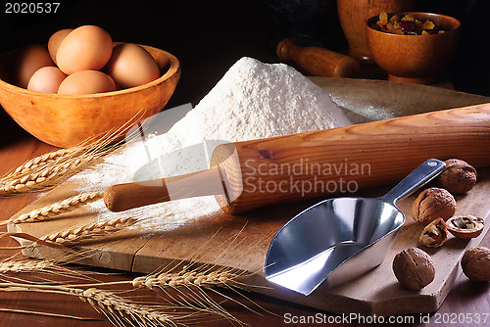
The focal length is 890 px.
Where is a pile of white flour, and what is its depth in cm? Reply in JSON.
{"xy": [216, 118], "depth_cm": 91.5}
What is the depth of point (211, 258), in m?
0.796
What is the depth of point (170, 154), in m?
0.908
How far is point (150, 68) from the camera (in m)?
1.005
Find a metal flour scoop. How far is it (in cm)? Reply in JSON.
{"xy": [340, 237], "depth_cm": 81.1}
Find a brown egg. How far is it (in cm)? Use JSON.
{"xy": [86, 83], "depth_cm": 96.1}
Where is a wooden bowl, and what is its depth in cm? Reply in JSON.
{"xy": [414, 49], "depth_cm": 110.2}
